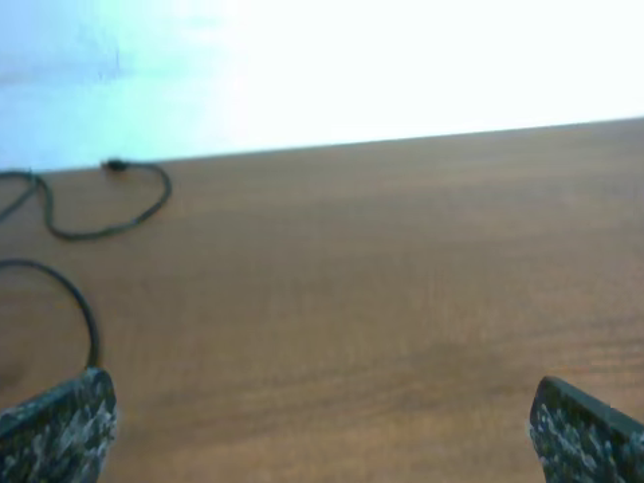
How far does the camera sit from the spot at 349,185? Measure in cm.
around 51.9 centimeters
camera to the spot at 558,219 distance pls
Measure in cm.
around 44.7 centimeters
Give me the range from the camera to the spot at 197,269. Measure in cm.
around 41.1 centimeters
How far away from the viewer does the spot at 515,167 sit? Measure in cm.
around 53.7 centimeters
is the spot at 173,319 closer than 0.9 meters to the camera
yes
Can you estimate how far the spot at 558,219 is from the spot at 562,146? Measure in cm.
around 18.1 centimeters
